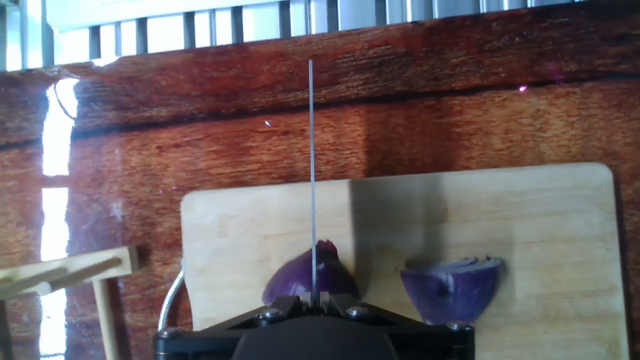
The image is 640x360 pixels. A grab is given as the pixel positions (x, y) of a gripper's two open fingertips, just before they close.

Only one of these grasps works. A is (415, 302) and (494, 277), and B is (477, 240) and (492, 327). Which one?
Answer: B

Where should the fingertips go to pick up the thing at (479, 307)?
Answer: [[448, 249], [461, 331]]

